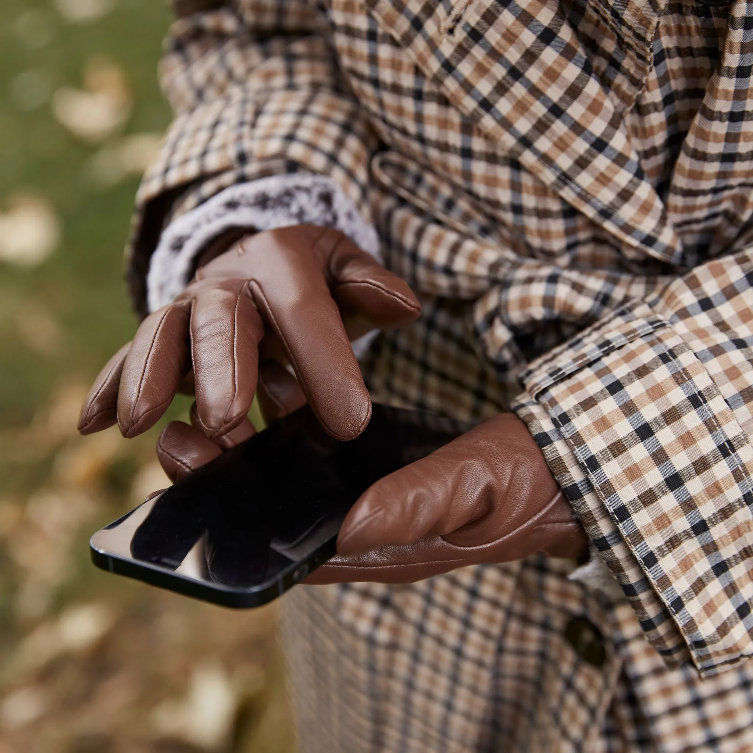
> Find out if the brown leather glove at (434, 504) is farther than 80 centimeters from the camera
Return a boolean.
false
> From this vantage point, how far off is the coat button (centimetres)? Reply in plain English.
44.8 centimeters from the camera.
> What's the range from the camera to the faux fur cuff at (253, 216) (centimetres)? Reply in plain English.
Somewhere near 44.3 centimeters.
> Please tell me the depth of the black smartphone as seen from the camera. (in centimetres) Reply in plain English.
36.8 centimeters or so.
